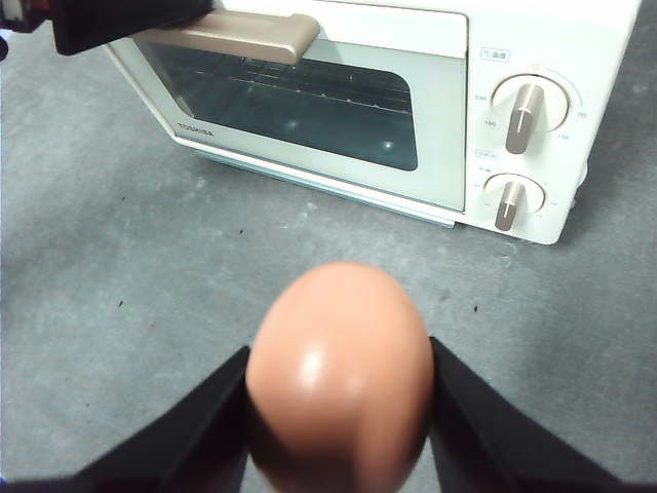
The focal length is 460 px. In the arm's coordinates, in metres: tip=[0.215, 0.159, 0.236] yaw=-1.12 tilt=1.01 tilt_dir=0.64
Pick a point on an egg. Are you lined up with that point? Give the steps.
Egg: at (339, 370)
Going straight down, the gripper lands at: (340, 356)
Offset right in the picture ≈ 0.009 m
Offset up in the picture ≈ -0.016 m
Picture right, in the arm's axes = (cos(yaw), sin(yaw)) = (cos(-1.12), sin(-1.12)) = (0.436, -0.900)
Picture up, in the arm's axes = (-sin(yaw), cos(yaw)) = (0.900, 0.436)
Move = offset right · picture right + offset up · picture up = 0.009 · (0.436, -0.900) + (-0.016) · (0.900, 0.436) = (-0.010, -0.015) m
New position = tip + move = (0.215, 0.159) + (-0.010, -0.015) = (0.205, 0.144) m
Length of the move = √((-0.010)² + (-0.015)²) = 0.018 m
Lined up (within 0.02 m)? 0.018 < 0.02, so yes
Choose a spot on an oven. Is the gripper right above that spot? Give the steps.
Oven: at (411, 103)
Going straight down, the gripper lands at: (340, 356)
Offset right in the picture ≈ 0.024 m
Offset up in the picture ≈ 0.183 m
Picture right, in the arm's axes = (cos(yaw), sin(yaw)) = (cos(-1.12), sin(-1.12)) = (0.436, -0.900)
Picture up, in the arm's axes = (-sin(yaw), cos(yaw)) = (0.900, 0.436)
Move = offset right · picture right + offset up · picture up = 0.024 · (0.436, -0.900) + 0.183 · (0.900, 0.436) = (0.175, 0.058) m
New position = tip + move = (0.215, 0.159) + (0.175, 0.058) = (0.390, 0.217) m
Length of the move = √(0.175² + 0.058²) = 0.184 m
Lined up (within 0.02 m)? 0.184 ≥ 0.02, so no
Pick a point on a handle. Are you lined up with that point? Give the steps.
Handle: at (237, 40)
Going straight down, the gripper lands at: (340, 356)
Offset right in the picture ≈ -0.060 m
Offset up in the picture ≈ 0.184 m
Picture right, in the arm's axes = (cos(yaw), sin(yaw)) = (cos(-1.12), sin(-1.12)) = (0.436, -0.900)
Picture up, in the arm's axes = (-sin(yaw), cos(yaw)) = (0.900, 0.436)
Move = offset right · picture right + offset up · picture up = -0.060 · (0.436, -0.900) + 0.184 · (0.900, 0.436) = (0.139, 0.134) m
New position = tip + move = (0.215, 0.159) + (0.139, 0.134) = (0.354, 0.293) m
Length of the move = √(0.139² + 0.134²) = 0.193 m
Lined up (within 0.02 m)? 0.193 ≥ 0.02, so no
